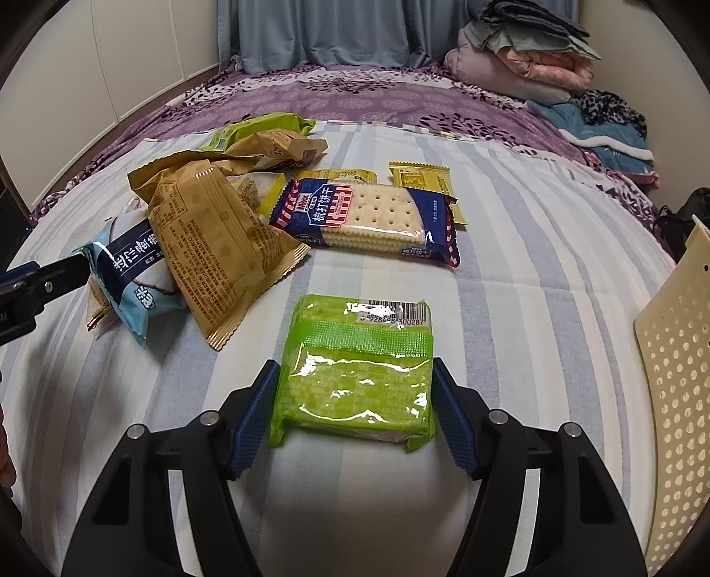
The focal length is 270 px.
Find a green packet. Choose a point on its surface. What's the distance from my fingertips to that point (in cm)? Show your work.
Where the fingertips would meet: at (356, 368), depth ~ 12.9 cm
Green packet: at (355, 376), depth ~ 10.1 cm
Ahead = object depth - fingertip depth = 10.1 - 12.9 = -2.8 cm
Right of the fingertips ~ -0.1 cm
Down from the fingertips ~ -0.5 cm
Total distance = sqrt(ahead**2 + right**2 + down**2) = sqrt((-2.8)**2 + (-0.1)**2 + (-0.5)**2) = 2.8 cm
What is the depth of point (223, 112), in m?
0.620
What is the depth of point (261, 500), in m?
0.085
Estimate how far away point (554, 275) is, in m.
0.158
